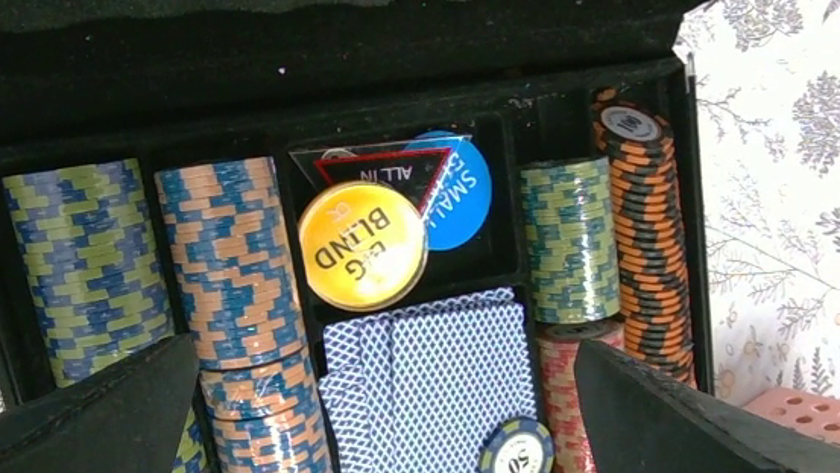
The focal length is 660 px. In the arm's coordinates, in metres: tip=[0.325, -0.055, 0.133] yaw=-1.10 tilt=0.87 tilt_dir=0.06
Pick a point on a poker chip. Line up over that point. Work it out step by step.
Poker chip: pixel (515, 460)
Where the gripper would land: (286, 308)
Gap right in the picture ≈ 0.109 m
Gap up in the picture ≈ -0.077 m
Picture right, in the arm's axes = (cos(yaw), sin(yaw)) = (cos(-1.10), sin(-1.10)) = (0.454, -0.891)
Picture up, in the arm's axes = (-sin(yaw), cos(yaw)) = (0.891, 0.454)
Move = gap right · picture right + gap up · picture up = 0.109 · (0.454, -0.891) + (-0.077) · (0.891, 0.454) = (-0.019, -0.132) m
Goal = tip + move = (0.325, -0.055) + (-0.019, -0.132) = (0.306, -0.187) m
Distance to move = √((-0.019)² + (-0.132)²) = 0.133 m
Lined up to begin with (within 0.02 m)? 0.133 ≥ 0.02, so no
